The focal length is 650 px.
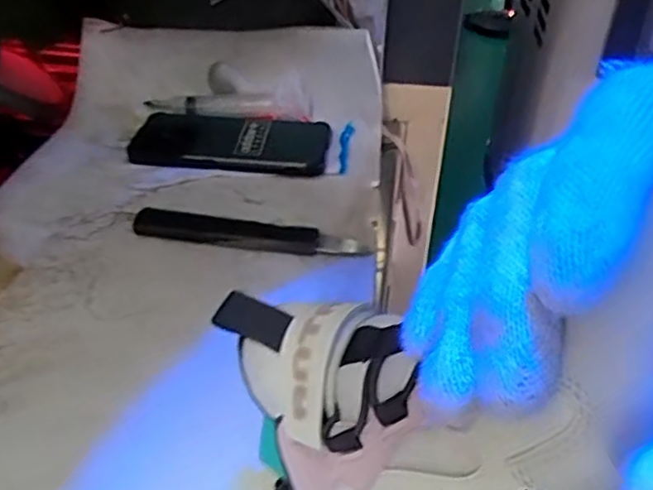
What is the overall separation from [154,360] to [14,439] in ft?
0.265

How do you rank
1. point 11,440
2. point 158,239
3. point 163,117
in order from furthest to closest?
point 163,117
point 158,239
point 11,440

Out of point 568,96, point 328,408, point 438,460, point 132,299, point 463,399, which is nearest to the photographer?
point 463,399

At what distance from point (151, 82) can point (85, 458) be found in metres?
0.399

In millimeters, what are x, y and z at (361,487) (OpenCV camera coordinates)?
(11, 78, 210)

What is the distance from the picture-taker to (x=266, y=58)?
0.624 meters

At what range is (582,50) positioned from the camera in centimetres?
68.1

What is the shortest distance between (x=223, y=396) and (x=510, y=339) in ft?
0.791

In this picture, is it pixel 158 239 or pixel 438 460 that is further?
pixel 158 239

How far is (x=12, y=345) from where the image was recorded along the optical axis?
376 millimetres

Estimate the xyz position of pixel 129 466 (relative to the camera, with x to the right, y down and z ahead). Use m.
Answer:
(-0.095, 0.107, 0.316)

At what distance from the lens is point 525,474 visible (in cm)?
15.5

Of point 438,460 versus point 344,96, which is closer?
point 438,460

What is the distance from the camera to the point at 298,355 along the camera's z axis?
0.230m

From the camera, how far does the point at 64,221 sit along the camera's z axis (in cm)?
48.3

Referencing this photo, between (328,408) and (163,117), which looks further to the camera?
(163,117)

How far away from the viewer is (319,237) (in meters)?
0.462

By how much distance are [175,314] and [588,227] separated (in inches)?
12.50

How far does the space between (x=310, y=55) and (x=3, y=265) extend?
0.321 m

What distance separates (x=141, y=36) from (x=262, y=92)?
143mm

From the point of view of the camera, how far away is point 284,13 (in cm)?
61.5

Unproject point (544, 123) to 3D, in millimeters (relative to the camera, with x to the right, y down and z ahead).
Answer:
(237, -132, 712)

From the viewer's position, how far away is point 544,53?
0.732 metres
